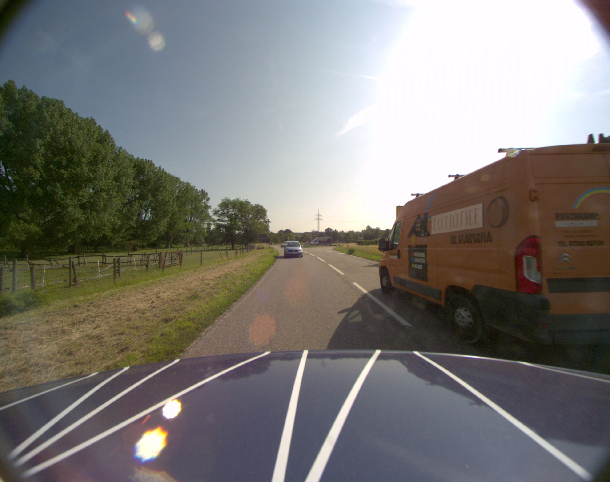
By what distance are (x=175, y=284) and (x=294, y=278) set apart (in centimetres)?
554

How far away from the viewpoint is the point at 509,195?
238 centimetres

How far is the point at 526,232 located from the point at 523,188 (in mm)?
467

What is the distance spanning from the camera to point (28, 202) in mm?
35094

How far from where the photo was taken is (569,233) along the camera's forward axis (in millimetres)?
1824

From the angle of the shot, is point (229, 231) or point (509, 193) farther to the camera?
point (229, 231)

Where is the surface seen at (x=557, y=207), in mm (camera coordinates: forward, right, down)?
(1919, 2248, -316)

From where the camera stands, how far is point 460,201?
10.3 feet

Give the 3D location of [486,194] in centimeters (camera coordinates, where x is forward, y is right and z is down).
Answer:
(270, 227, -62)

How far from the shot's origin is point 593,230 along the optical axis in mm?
1666

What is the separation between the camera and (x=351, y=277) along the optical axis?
9615 millimetres

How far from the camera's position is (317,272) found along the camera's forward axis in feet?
37.4

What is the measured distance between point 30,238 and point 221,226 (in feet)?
134

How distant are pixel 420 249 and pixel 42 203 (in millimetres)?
59592

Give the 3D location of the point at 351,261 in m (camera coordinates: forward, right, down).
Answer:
(16.63, 3.54, 1.39)

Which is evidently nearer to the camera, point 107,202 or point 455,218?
point 455,218

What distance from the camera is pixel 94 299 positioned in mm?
7912

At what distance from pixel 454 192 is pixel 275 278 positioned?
7.84 meters

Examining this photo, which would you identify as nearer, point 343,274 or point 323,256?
point 343,274

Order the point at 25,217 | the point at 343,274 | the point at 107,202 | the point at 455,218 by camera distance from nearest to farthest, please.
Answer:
the point at 455,218
the point at 343,274
the point at 25,217
the point at 107,202

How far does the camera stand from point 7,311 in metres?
5.86

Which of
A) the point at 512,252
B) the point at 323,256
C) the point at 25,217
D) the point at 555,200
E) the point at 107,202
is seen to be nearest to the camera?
the point at 555,200

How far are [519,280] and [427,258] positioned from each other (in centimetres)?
168
